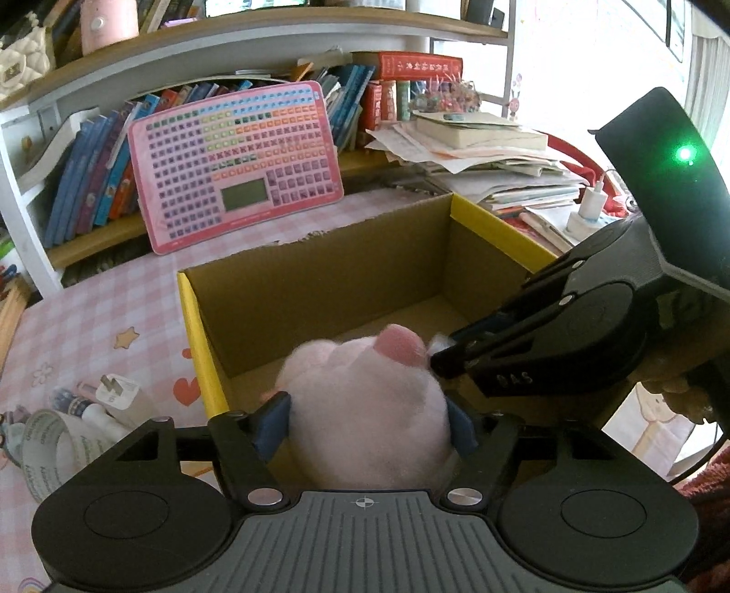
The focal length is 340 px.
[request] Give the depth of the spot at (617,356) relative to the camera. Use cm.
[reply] Roughly 9.2 centimeters
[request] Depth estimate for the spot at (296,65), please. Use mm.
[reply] Roughly 503 millimeters
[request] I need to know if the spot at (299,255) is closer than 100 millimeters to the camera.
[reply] No
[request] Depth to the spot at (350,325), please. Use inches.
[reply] Roughly 12.5 inches
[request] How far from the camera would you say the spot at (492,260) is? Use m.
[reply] Roughly 0.269 meters
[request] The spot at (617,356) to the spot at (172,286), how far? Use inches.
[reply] Roughly 17.2 inches
